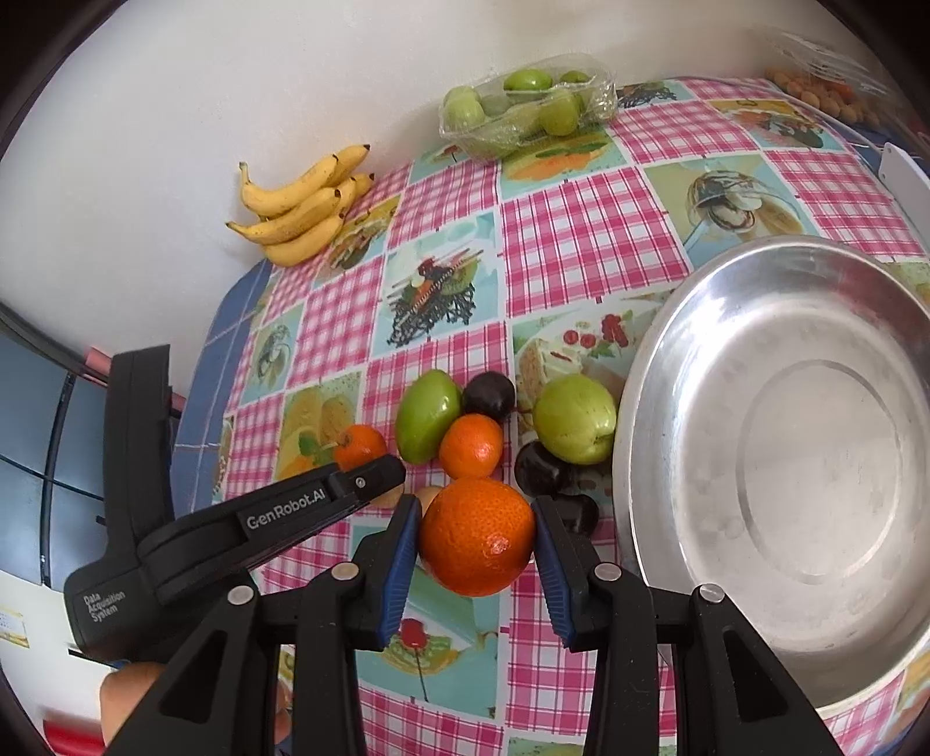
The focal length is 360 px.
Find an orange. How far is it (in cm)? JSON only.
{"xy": [479, 526], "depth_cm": 10.1}
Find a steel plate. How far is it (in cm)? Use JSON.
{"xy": [773, 437], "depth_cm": 12.9}
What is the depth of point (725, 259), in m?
0.135
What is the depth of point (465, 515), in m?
0.103
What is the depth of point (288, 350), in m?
0.374
